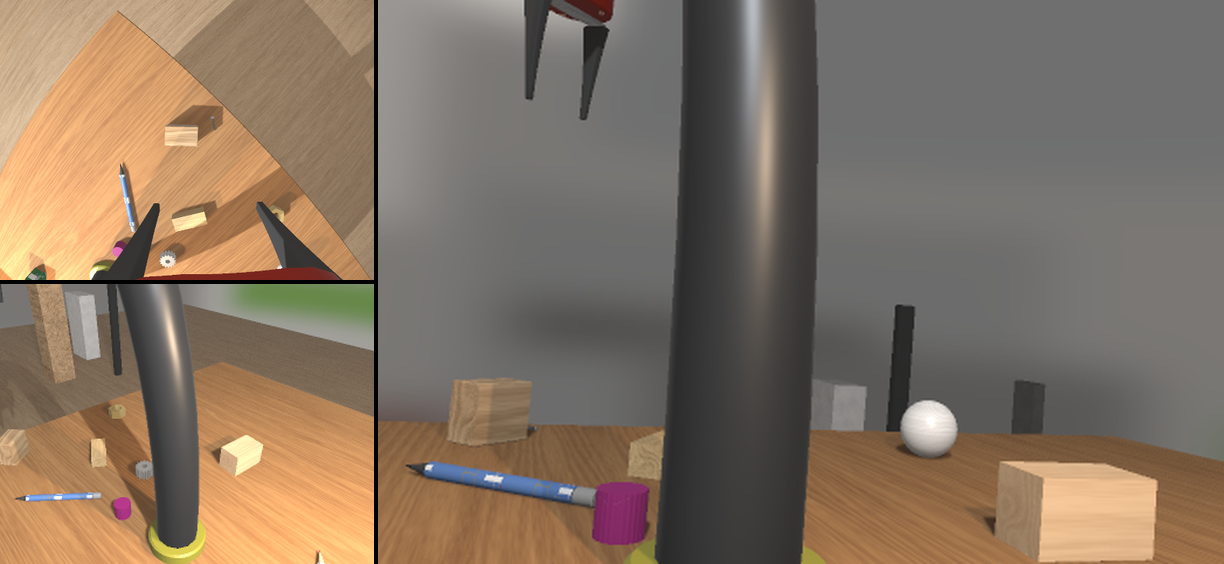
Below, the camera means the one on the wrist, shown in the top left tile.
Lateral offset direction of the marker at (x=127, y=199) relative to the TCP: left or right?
left
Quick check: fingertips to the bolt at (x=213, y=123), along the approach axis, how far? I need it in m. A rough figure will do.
roughly 0.30 m
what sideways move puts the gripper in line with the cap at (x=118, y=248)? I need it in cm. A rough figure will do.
17 cm left
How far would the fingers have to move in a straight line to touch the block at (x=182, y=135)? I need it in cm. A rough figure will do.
roughly 25 cm
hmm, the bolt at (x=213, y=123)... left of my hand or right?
right
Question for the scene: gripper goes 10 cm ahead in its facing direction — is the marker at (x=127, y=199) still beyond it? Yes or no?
yes
